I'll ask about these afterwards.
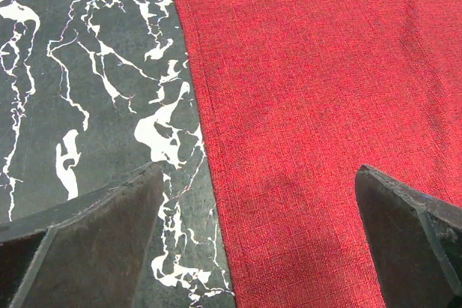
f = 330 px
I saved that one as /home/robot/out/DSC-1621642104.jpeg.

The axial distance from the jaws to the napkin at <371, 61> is 0.108 m.
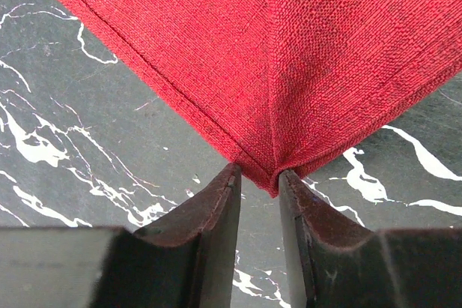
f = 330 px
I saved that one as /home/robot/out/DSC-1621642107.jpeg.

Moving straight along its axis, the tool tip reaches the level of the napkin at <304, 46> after 0.013 m.
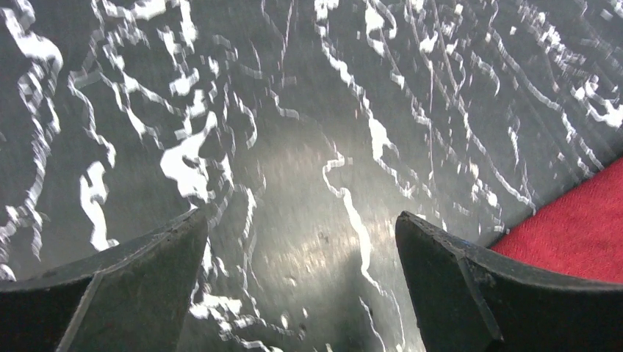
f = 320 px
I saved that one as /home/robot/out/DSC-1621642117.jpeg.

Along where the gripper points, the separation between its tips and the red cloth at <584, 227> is 0.011 m.
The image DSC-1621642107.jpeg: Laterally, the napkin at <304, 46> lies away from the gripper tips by 0.017 m to the right.
